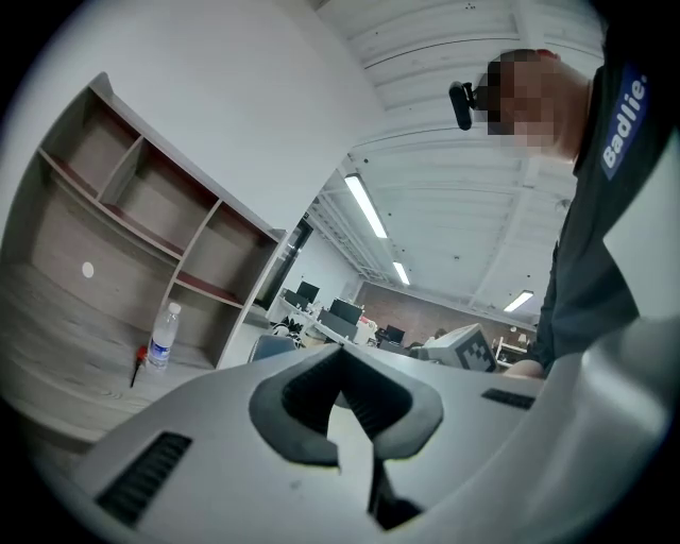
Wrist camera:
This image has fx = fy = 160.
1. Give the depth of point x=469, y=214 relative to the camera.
approximately 1.66 metres
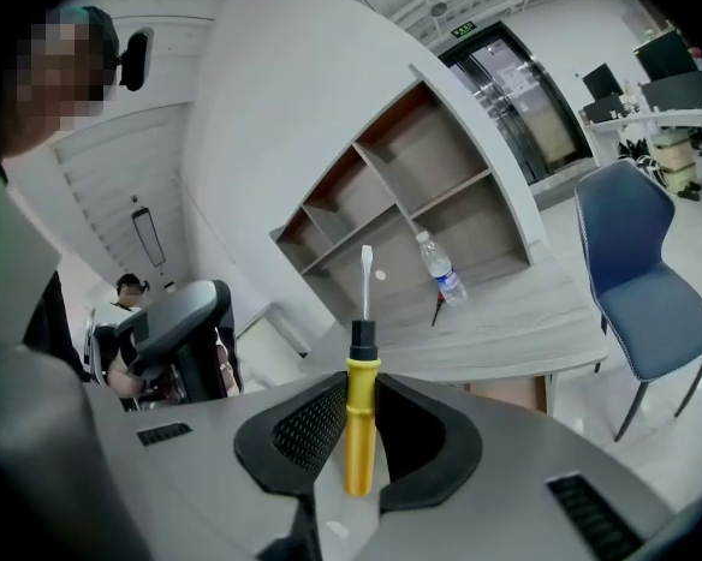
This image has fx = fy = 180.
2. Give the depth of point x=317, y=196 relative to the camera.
approximately 0.65 metres
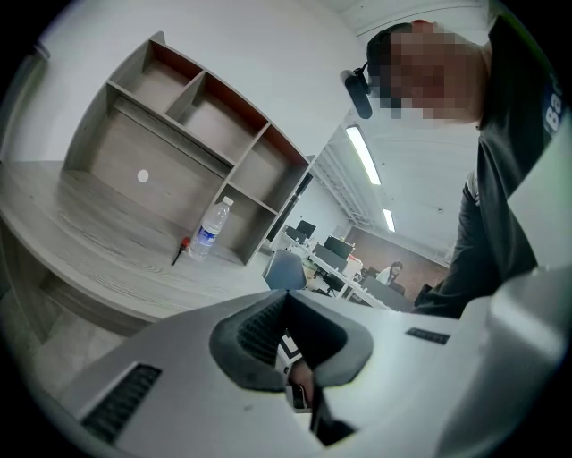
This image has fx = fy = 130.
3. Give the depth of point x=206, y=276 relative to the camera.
approximately 0.34 metres
